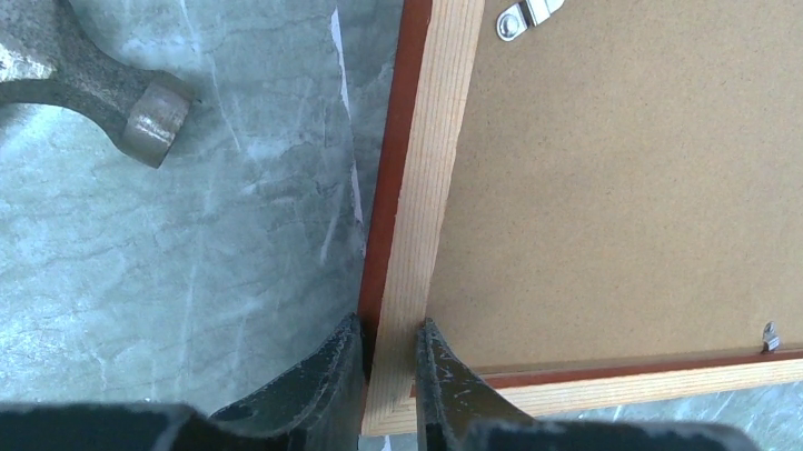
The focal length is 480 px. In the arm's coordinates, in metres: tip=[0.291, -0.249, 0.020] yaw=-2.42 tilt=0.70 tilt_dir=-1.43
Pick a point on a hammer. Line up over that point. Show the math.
Hammer: at (22, 58)
Going straight down, the gripper lands at: (386, 319)
Error right in the image ≈ -0.078 m
Error up in the image ≈ 0.072 m
Image right, in the arm's axes = (cos(yaw), sin(yaw)) = (cos(-2.42), sin(-2.42)) = (-0.751, -0.661)
Image up, in the arm's axes = (-sin(yaw), cos(yaw)) = (0.661, -0.751)
Move = error right × image right + error up × image up = -0.078 × (-0.751, -0.661) + 0.072 × (0.661, -0.751) = (0.106, -0.003) m
Goal = tip + move = (0.291, -0.249) + (0.106, -0.003) = (0.397, -0.252) m
Length of the move = √(0.106² + (-0.003)²) = 0.106 m
Lined up already (within 0.02 m)? 0.106 ≥ 0.02, so no
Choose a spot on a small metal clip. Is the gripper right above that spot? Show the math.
Small metal clip: at (772, 341)
Going straight down, the gripper lands at: (386, 319)
Error right in the image ≈ 0.208 m
Error up in the image ≈ -0.044 m
Image right, in the arm's axes = (cos(yaw), sin(yaw)) = (cos(-2.42), sin(-2.42)) = (-0.751, -0.661)
Image up, in the arm's axes = (-sin(yaw), cos(yaw)) = (0.661, -0.751)
Move = error right × image right + error up × image up = 0.208 × (-0.751, -0.661) + (-0.044) × (0.661, -0.751) = (-0.185, -0.104) m
Goal = tip + move = (0.291, -0.249) + (-0.185, -0.104) = (0.106, -0.353) m
Length of the move = √((-0.185)² + (-0.104)²) = 0.212 m
Lined up (within 0.02 m)? 0.212 ≥ 0.02, so no
